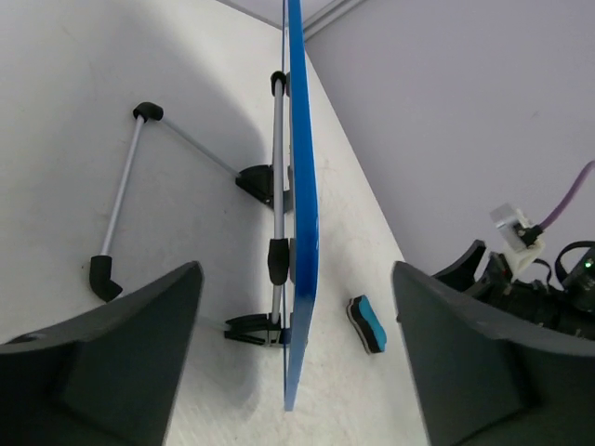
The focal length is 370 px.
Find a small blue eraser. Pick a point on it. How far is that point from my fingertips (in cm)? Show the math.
Where the fingertips would meet: at (296, 270), depth ≈ 14.9 cm
Small blue eraser: at (360, 313), depth ≈ 44.0 cm
Forward = object depth − fingertip depth = 44.0 − 14.9 = 29.1 cm
Right of the fingertips ≈ 7.3 cm
Down from the fingertips ≈ 8.5 cm
Distance = √(forward² + right² + down²) = √(29.1² + 7.3² + 8.5²) = 31.2 cm
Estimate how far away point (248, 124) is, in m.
0.411
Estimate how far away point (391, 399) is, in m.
0.463
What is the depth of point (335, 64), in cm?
78.7
